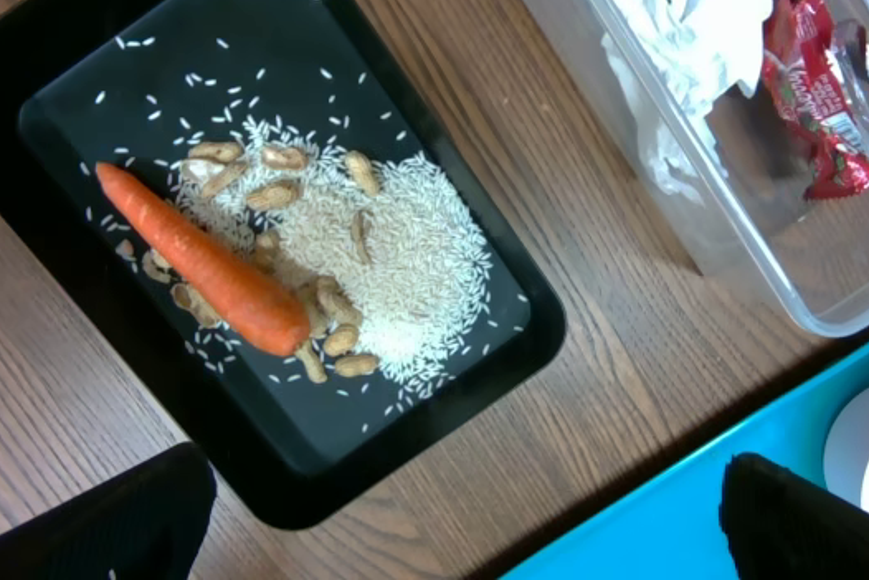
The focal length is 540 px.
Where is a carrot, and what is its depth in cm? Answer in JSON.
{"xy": [263, 313], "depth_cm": 26.2}
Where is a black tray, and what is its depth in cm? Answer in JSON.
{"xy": [293, 481], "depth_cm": 30.4}
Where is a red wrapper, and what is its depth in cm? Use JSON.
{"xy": [800, 76], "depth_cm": 25.3}
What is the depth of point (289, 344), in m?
0.264
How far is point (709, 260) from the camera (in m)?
0.303
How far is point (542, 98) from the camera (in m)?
0.291
